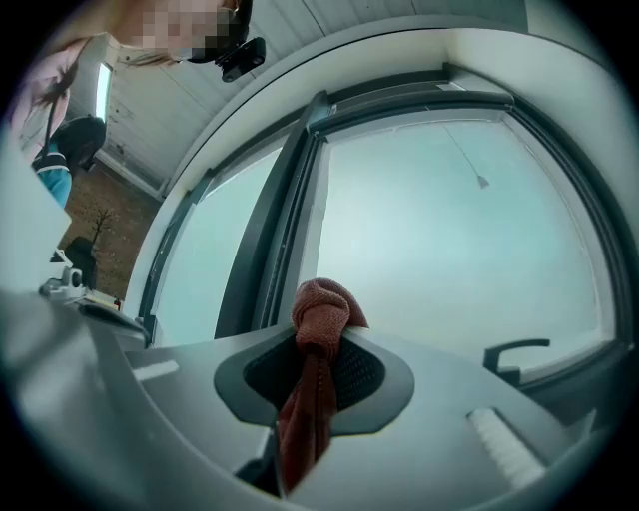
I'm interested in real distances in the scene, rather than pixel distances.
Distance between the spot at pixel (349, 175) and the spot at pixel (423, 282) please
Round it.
14 in

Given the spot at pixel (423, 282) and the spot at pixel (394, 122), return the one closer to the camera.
the spot at pixel (423, 282)

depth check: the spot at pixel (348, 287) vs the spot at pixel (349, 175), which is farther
the spot at pixel (349, 175)

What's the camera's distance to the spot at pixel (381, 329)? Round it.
10 in

